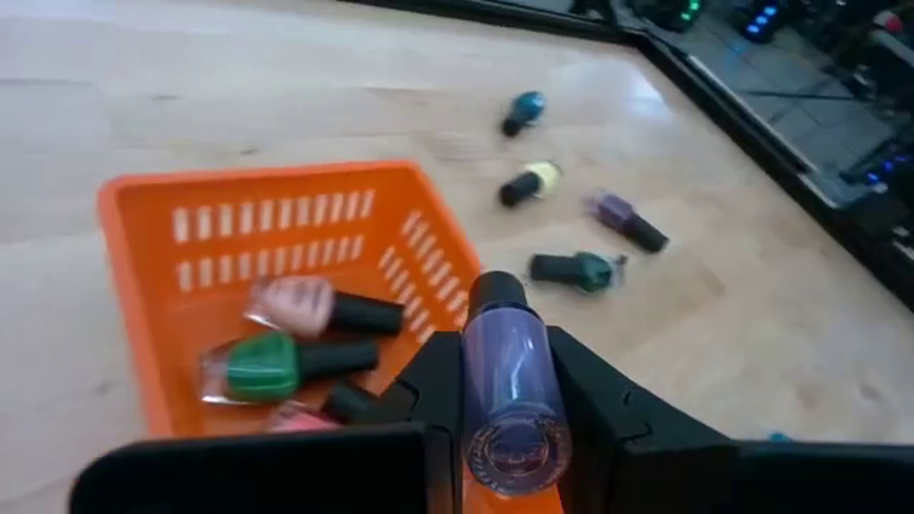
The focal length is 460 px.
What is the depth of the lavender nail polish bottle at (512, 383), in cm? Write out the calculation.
True span ≈ 1.6 cm
Endpoints: (465, 384), (558, 383)
Apparent span = √((558 - 465)² + (384 - 383)²) = 93 px
Distance from the camera = focal length · true span / apparent span = 460 · 1.6 / 93 = 7.9 cm
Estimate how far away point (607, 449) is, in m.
0.062
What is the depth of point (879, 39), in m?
0.962
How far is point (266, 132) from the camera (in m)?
0.256
